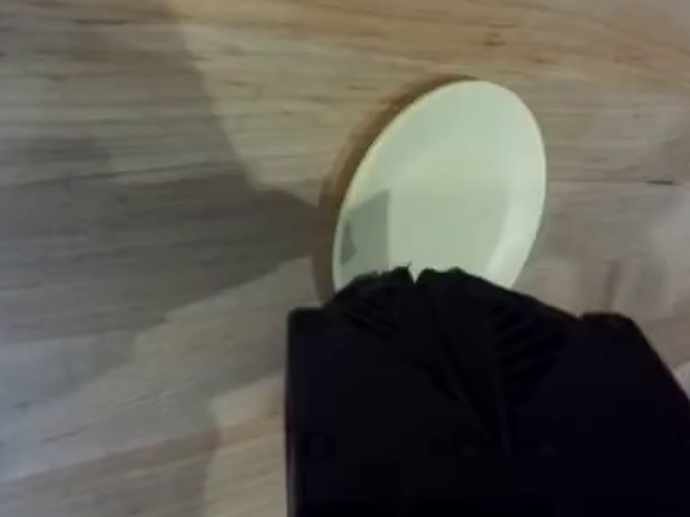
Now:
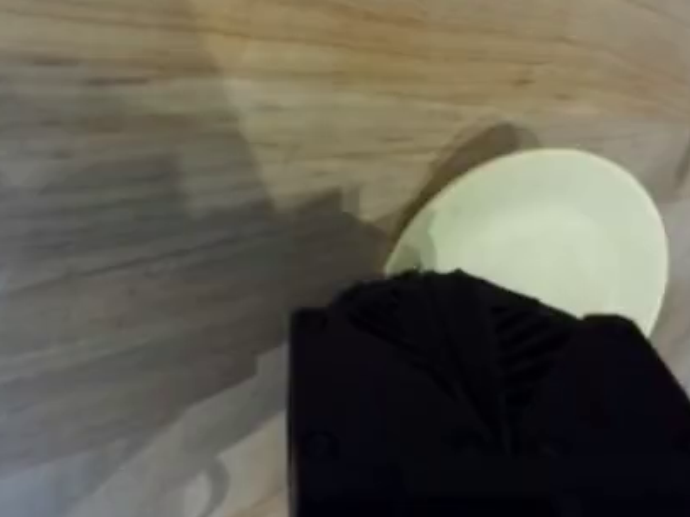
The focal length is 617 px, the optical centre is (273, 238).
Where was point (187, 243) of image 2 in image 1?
[167, 163]
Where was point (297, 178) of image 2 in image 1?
[265, 116]
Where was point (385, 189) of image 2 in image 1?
[355, 133]
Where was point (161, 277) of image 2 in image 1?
[146, 190]
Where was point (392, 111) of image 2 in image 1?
[354, 62]
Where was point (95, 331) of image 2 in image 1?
[91, 230]
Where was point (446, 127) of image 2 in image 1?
[413, 81]
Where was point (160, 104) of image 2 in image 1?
[136, 42]
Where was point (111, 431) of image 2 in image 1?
[109, 322]
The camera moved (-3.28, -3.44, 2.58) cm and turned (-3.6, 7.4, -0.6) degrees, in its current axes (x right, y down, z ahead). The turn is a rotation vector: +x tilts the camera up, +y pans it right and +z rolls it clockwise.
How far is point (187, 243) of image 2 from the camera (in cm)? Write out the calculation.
In image 1: (167, 163)
Lens distortion: small
With the camera's turn undone = (167, 163) rotated by (3.6, -7.4, 0.6) degrees = (82, 119)
Parallax in y = 119 - 243 = -124 px
Pixels from centre = 119 - 238 = -119 px
Depth = (focal length * move down - pixels from centre * move ahead) / parallax = (617 * (-3.44) - (-119) * 2.58) / (-124) = (-2122.48 - (-307.02)) / (-124) = -1815.46 / (-124) = 14.6 cm
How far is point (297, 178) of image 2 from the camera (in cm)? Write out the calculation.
In image 1: (265, 116)
Lens distortion: small
With the camera's turn undone = (265, 116) rotated by (3.6, -7.4, 0.6) degrees = (186, 73)
Parallax in x = 186 - 297 = -111 px
Pixels from centre = 186 - 273 = -87 px
Depth = (focal length * move right - pixels from centre * move ahead) / parallax = (617 * (-3.28) - (-87) * 2.58) / (-111) = (-2023.76 - (-224.46)) / (-111) = -1799.3 / (-111) = 16.2 cm
